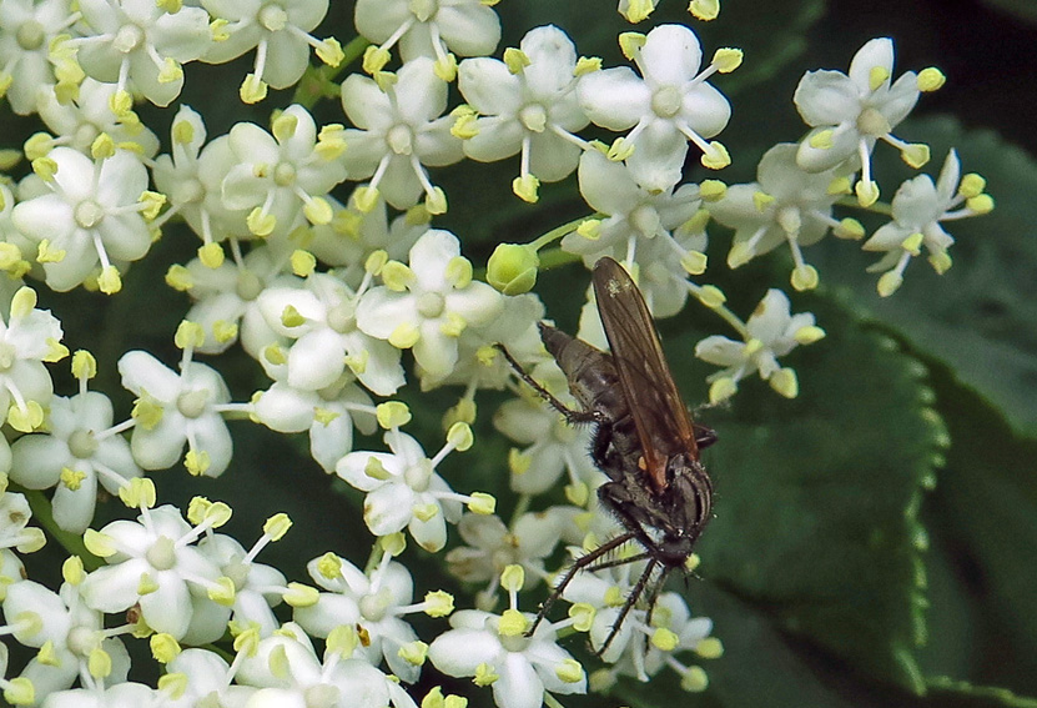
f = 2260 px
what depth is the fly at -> Around 86 millimetres
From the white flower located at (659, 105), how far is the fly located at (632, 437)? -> Around 13 millimetres
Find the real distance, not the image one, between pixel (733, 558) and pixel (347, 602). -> Around 23 millimetres
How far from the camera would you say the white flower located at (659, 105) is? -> Around 81 millimetres
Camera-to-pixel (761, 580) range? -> Around 97 millimetres
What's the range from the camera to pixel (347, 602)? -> Around 81 millimetres
